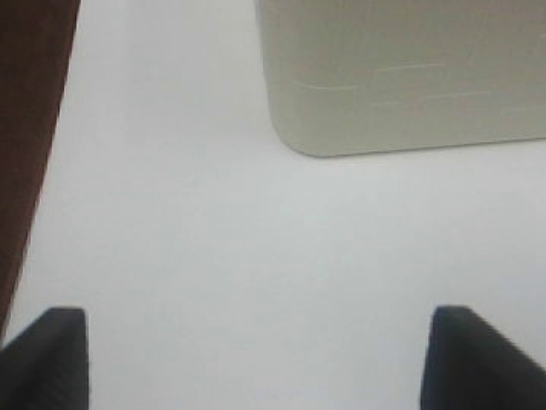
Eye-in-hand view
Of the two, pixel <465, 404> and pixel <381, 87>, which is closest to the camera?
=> Closer: pixel <465, 404>
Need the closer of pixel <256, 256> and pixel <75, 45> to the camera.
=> pixel <256, 256>
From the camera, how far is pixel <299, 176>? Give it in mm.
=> Close to 426 mm.
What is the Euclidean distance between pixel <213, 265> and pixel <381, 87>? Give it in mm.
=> I get 124 mm.
